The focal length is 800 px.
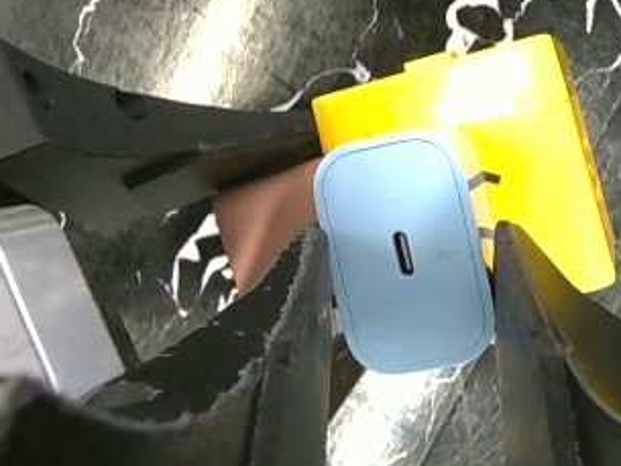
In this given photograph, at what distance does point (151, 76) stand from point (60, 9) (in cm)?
3.9

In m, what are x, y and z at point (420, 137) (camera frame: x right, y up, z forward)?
(0.019, 0.017, 0.137)

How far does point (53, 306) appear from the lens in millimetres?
90

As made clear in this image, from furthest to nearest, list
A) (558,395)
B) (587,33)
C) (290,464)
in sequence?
(587,33) → (290,464) → (558,395)

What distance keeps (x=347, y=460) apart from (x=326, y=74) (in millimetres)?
135

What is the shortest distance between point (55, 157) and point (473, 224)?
3.00 inches

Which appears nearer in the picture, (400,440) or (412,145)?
(412,145)

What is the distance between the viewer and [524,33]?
0.250 m

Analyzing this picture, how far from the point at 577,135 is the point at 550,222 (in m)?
0.020

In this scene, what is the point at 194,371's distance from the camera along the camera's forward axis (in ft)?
0.283

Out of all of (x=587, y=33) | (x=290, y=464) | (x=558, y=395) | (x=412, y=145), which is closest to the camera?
(x=558, y=395)

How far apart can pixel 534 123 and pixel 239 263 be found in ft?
0.298

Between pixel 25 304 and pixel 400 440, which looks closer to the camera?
pixel 25 304

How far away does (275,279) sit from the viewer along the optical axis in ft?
0.383

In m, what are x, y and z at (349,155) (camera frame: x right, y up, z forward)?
(0.007, 0.014, 0.141)

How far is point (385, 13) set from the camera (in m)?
0.257

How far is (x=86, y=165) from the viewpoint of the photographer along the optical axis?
0.535 feet

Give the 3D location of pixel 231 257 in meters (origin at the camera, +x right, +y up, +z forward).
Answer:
(-0.021, -0.006, 0.224)

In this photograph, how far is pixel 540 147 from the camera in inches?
6.79

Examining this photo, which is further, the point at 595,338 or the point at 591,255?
the point at 591,255

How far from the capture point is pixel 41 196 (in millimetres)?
171

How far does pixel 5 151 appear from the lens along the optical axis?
14.0cm

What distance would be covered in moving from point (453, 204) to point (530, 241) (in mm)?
15
